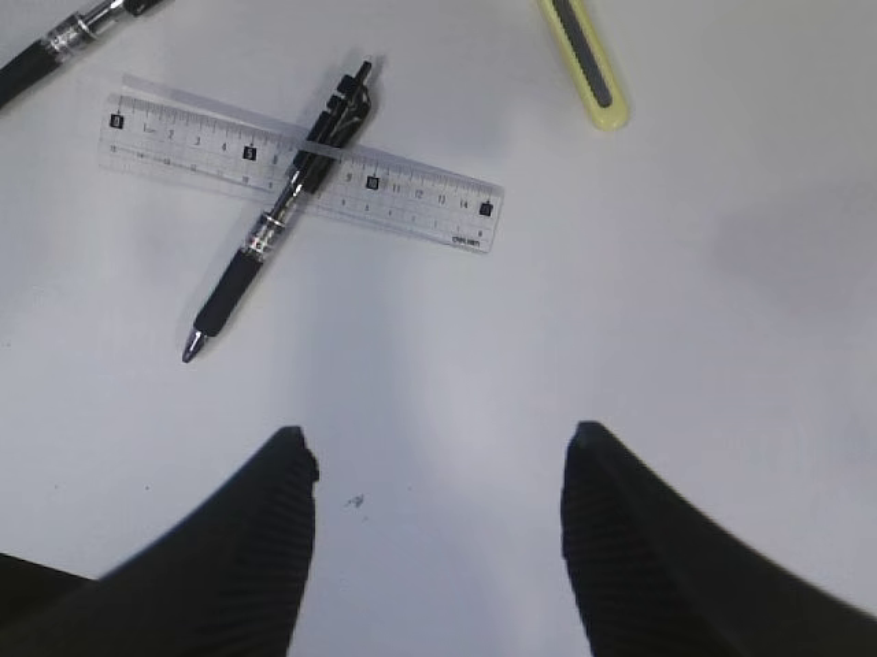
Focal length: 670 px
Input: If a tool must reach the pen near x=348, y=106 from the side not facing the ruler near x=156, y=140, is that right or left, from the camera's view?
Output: right
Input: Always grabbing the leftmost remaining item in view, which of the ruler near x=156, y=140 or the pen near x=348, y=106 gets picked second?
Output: the pen
